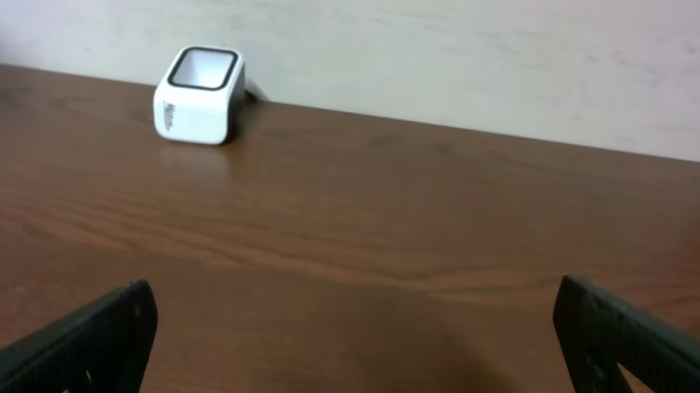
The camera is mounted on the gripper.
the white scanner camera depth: 45.7 centimetres.
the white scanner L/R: Left.
